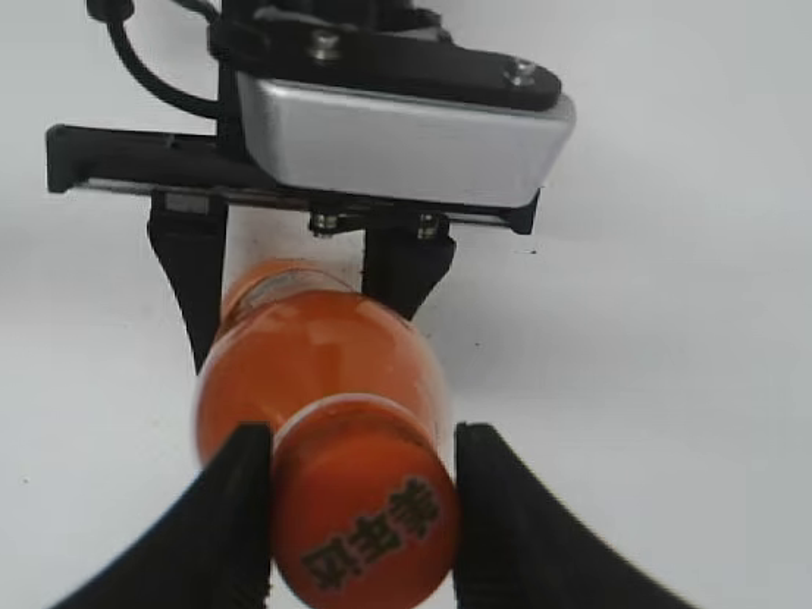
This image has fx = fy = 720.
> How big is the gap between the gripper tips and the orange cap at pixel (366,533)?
approx 1.9 centimeters
